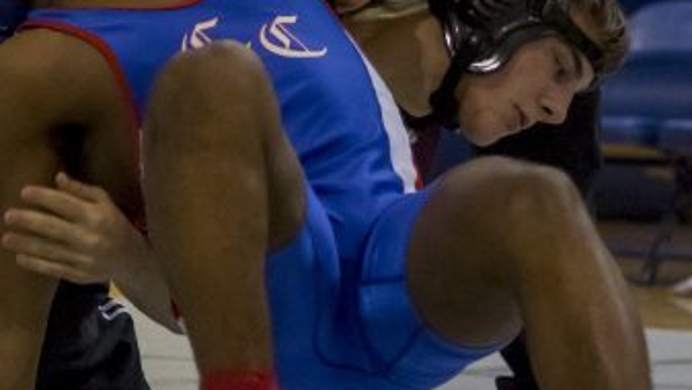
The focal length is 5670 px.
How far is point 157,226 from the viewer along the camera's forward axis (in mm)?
4814

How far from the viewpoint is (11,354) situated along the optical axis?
5.26 m

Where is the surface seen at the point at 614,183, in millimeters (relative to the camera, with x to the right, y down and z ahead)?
(1029, -43, 21726)

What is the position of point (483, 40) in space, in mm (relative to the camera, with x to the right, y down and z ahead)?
(135, -152, 5558)

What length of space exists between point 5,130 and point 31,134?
0.09ft

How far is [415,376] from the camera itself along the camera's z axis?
17.1 feet

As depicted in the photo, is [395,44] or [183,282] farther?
[395,44]

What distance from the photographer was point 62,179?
16.9ft

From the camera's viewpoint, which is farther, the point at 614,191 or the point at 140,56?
the point at 614,191

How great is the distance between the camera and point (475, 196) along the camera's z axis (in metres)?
4.75

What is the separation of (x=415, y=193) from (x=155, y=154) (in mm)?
408

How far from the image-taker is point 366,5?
573 centimetres

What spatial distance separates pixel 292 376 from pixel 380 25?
2.35ft

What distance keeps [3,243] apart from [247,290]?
494 mm

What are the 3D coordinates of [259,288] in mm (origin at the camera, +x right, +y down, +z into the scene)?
(-72, 78, 4757)

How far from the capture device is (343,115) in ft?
17.7

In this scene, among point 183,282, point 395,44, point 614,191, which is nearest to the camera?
point 183,282

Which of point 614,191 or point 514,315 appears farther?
point 614,191

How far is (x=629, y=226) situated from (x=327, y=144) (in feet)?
52.9

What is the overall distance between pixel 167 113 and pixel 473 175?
26 cm

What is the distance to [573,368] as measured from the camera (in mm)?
4537

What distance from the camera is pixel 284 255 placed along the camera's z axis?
5.02 m

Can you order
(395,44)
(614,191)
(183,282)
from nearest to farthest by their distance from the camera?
(183,282) < (395,44) < (614,191)
